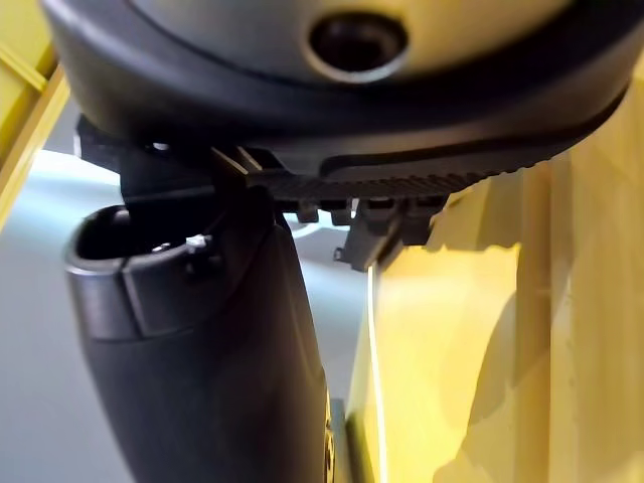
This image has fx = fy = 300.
**What's the z-distance of point (462, 115) from the camera? Answer in centimetres. Leave out the unit.**
5.6

**Which is the far one, point (312, 113) or point (541, 437)?**
point (541, 437)

**camera to point (594, 156) distance pls
Answer in centimetres. Leave out the unit.**
8.3

**Point (321, 160) — depth? Answer in centimetres. Leave out the unit.**
6.8

